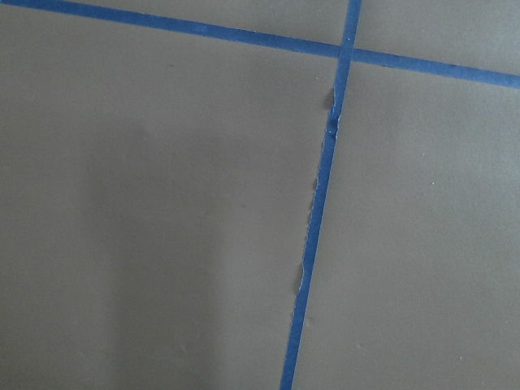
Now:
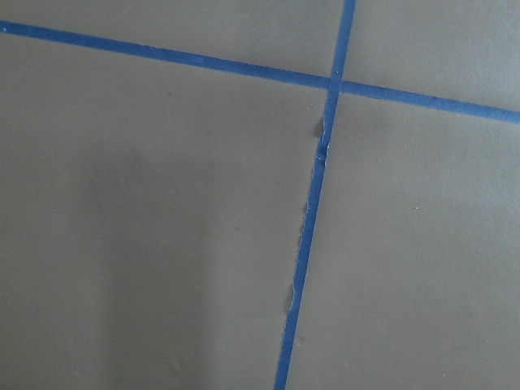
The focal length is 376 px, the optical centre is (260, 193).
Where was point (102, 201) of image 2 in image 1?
[104, 178]
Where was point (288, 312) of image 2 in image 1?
[297, 292]
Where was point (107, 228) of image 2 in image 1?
[110, 206]
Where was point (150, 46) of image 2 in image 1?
[151, 15]
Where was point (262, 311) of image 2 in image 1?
[271, 291]
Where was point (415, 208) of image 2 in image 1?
[431, 183]
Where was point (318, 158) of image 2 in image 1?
[329, 131]
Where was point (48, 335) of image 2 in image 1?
[52, 316]
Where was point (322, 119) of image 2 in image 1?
[333, 90]
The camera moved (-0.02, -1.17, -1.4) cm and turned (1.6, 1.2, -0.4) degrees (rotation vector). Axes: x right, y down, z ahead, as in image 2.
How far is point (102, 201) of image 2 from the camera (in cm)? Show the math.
Match in image 1: (104, 178)
Lens distortion: small
Without the rotation = (104, 178) rotated by (-1.6, -1.2, 0.4) degrees = (95, 187)
Disparity in y = 187 - 201 = -14 px
Pixels from centre = 187 - 193 = -6 px
Depth = (focal length * move down - pixels from centre * move ahead) / disparity = (376 * (-1.17) - (-6) * (-1.4)) / (-14) = (-439.92 - 8.4) / (-14) = -448.32 / (-14) = 32.0 cm
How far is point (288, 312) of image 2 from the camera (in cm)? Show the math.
Match in image 1: (297, 292)
Lens distortion: small
Without the rotation = (297, 292) rotated by (-1.6, -1.2, 0.4) degrees = (289, 303)
Disparity in y = 303 - 312 = -9 px, too small to triangulate
Estimated depth ≈ 33.8 cm
